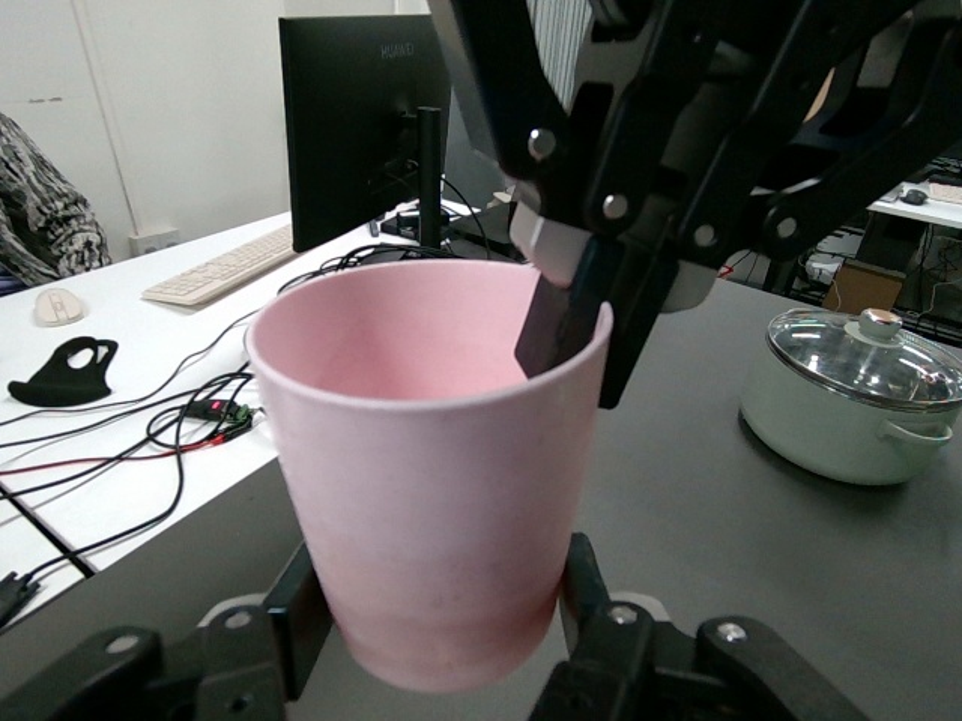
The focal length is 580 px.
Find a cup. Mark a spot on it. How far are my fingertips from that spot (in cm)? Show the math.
Where the fingertips would meet: pixel (449, 587), depth: about 16.4 cm
Cup: pixel (432, 464), depth: about 8.6 cm
Forward = object depth - fingertip depth = 8.6 - 16.4 = -7.8 cm
Right of the fingertips: about 0.2 cm
Down from the fingertips: about -4.8 cm
Total distance = sqrt(forward^2 + right^2 + down^2) = sqrt((-7.8)^2 + 0.2^2 + (-4.8)^2) = 9.2 cm
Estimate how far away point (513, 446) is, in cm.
8.9
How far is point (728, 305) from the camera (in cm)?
114.3
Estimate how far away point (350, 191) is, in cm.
94.0
